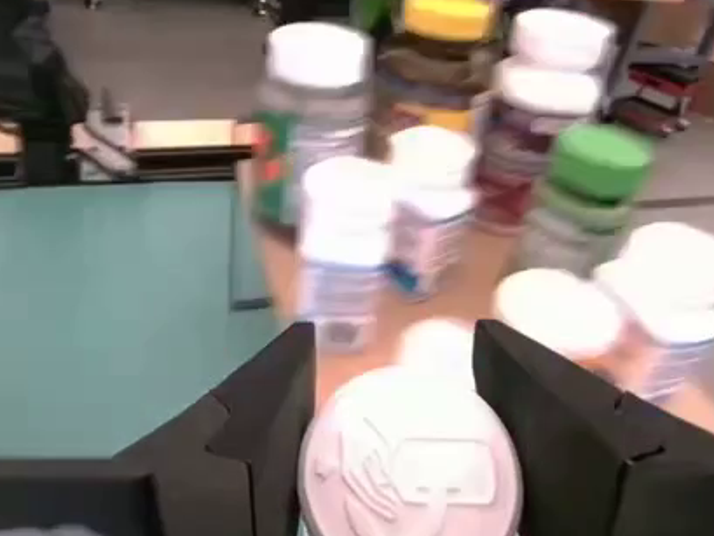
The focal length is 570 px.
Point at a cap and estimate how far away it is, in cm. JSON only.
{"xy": [446, 14], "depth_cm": 29.7}
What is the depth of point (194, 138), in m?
0.703
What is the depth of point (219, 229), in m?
0.580
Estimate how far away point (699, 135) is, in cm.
320.0
